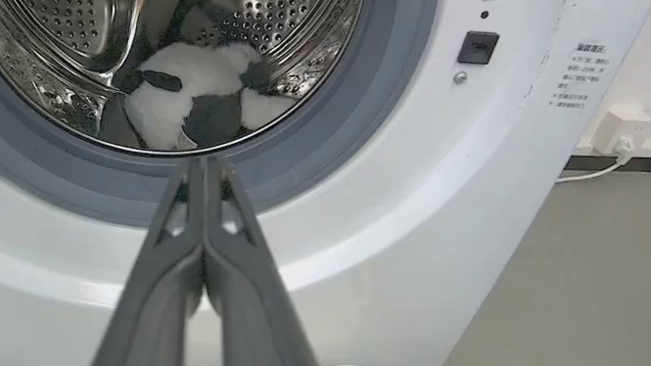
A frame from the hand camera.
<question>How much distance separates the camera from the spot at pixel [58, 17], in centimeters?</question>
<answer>It's roughly 59.0 centimeters from the lens.</answer>
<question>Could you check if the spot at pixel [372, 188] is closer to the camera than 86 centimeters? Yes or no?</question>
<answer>yes</answer>
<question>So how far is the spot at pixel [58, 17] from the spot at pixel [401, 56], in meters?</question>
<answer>roughly 0.513 meters</answer>
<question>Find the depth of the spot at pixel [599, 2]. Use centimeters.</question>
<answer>32.6 centimeters.</answer>
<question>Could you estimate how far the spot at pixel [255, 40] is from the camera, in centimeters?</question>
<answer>71.7 centimeters or so.</answer>
